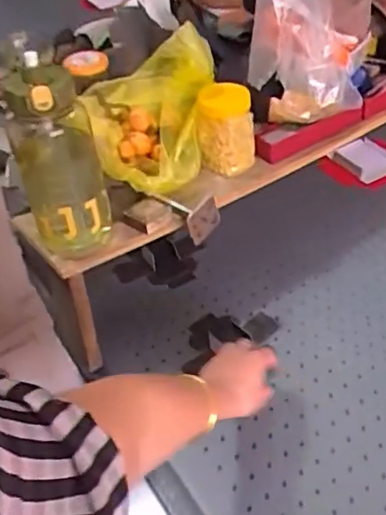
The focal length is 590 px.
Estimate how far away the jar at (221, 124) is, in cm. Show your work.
Endpoints: (222, 82), (228, 177)
Real span ≈ 13.2 cm
Span in pixels = √((228 - 222)² + (177 - 82)²) = 95 px
Distance = focal length · real span / span in pixels = 590 · 13.2 / 95 = 82.0 cm
